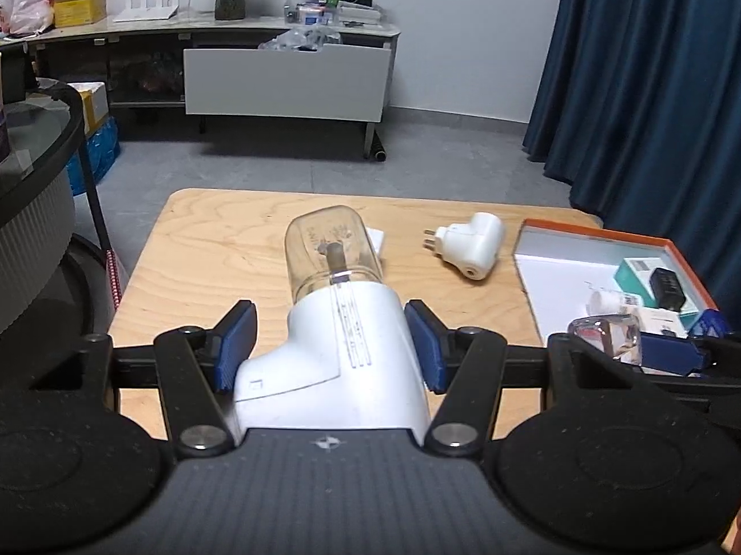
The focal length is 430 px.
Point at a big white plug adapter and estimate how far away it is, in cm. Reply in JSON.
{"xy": [467, 246], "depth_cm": 37.8}
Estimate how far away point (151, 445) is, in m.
0.055
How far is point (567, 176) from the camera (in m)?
1.385
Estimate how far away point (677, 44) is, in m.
0.799
